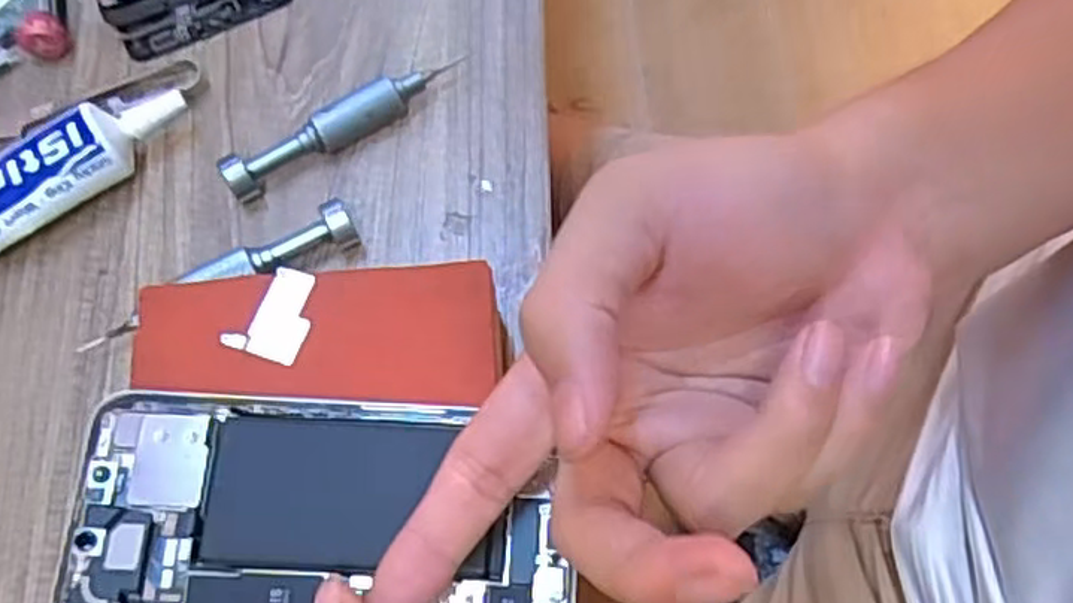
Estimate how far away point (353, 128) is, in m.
0.348
